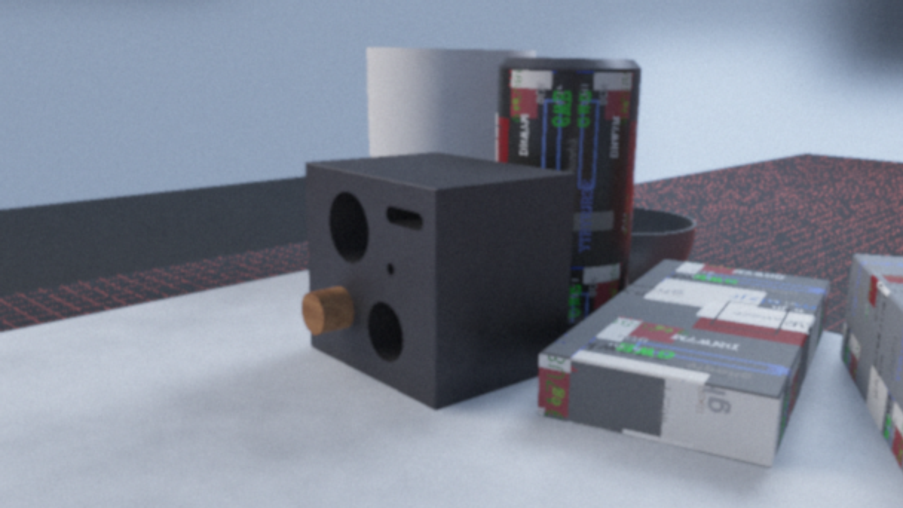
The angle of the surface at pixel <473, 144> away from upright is 2°.
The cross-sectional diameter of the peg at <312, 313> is 17 mm.
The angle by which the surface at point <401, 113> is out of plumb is 1°.
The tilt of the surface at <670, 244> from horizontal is 85°.
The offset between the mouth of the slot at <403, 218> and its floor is 13 mm.
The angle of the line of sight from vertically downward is 77°.
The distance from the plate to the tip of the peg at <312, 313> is 14 mm.
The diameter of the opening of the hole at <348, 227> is 28 mm.
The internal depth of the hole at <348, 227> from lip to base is 15 mm.
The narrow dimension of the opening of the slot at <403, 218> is 6 mm.
